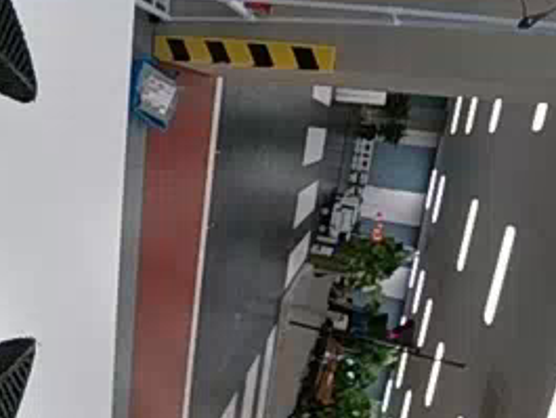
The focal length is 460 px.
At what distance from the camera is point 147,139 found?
86.53 inches

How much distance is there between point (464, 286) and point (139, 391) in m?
6.60

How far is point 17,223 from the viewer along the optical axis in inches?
12.56

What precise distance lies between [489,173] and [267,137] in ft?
15.84

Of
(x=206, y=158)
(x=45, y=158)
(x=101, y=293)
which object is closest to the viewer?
(x=45, y=158)

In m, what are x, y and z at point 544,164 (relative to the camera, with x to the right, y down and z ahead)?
(2.854, -0.474, 5.323)

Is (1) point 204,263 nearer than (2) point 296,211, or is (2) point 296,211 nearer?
(1) point 204,263

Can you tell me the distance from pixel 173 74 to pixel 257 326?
158.05 inches

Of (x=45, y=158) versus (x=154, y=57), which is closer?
(x=45, y=158)

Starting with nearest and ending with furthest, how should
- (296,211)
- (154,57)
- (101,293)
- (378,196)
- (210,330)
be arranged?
(101,293) < (154,57) < (210,330) < (296,211) < (378,196)

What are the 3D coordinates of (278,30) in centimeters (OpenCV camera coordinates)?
(-0.6, -71.2, 184.0)

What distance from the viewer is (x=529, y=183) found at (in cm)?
566.1

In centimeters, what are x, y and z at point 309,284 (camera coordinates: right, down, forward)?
(56.9, 144.8, 882.2)

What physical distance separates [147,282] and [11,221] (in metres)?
2.25

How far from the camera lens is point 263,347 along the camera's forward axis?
6023 mm

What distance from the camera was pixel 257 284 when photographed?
508.8cm

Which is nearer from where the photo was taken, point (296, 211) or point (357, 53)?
point (357, 53)

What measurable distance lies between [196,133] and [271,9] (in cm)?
113.1

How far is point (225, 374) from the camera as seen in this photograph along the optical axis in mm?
4363

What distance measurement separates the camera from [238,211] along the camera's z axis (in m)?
3.90

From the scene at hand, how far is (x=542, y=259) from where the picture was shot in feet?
15.79

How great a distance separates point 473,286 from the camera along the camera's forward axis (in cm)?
731.7

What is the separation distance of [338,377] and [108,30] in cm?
1320.1
